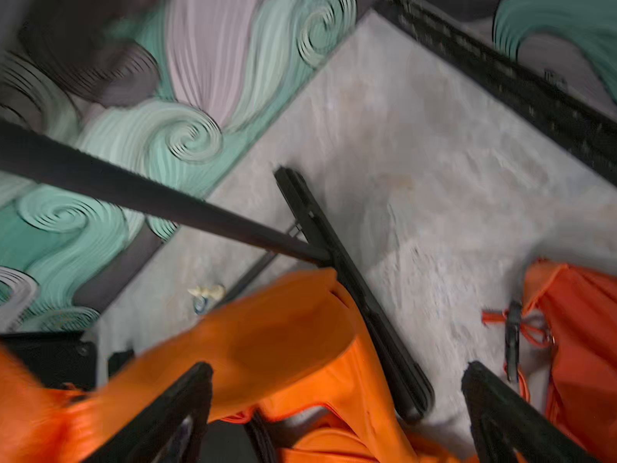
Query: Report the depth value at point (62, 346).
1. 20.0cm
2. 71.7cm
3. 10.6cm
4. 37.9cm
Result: 2. 71.7cm
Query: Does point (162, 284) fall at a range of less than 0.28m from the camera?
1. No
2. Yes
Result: 1. No
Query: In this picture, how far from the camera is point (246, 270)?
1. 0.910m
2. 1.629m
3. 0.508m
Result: 3. 0.508m
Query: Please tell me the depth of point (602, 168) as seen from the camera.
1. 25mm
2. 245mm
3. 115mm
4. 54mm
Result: 2. 245mm
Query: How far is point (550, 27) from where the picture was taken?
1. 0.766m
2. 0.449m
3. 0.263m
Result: 3. 0.263m
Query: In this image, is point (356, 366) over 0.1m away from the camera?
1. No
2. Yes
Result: 2. Yes
